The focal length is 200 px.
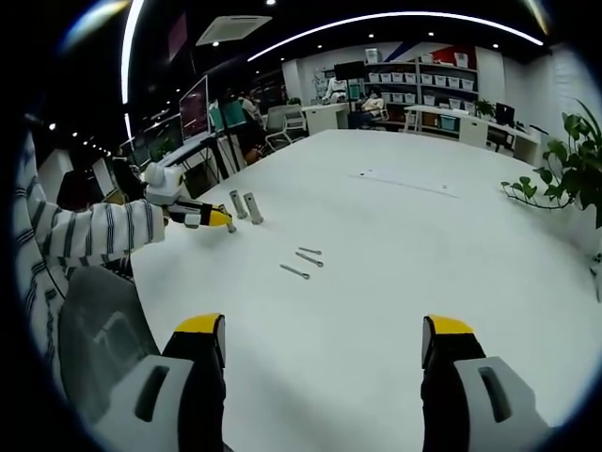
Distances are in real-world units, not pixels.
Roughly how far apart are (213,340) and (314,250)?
0.801 ft

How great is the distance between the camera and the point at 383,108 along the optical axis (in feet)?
11.612

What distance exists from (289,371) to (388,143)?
82.2cm

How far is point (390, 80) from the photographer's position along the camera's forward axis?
3637 millimetres

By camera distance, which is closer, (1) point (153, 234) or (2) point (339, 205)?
(1) point (153, 234)

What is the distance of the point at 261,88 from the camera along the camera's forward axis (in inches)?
180.51

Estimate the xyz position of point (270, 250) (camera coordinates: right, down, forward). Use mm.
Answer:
(-72, 34, 335)

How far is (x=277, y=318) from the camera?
0.230 metres

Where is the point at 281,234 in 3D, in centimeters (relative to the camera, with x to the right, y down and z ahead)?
(-5.7, 0.7, 36.5)

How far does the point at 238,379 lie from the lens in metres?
0.168

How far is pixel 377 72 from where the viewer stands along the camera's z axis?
3680 mm

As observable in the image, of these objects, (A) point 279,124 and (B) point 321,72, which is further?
(B) point 321,72

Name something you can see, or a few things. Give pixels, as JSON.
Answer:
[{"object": "striped sleeve", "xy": [86, 236]}]

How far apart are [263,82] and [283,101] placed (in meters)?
0.885

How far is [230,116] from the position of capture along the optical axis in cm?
158.6

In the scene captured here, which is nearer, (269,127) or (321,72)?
(269,127)

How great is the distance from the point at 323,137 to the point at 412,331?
0.983 meters

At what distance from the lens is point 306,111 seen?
307.0 centimetres
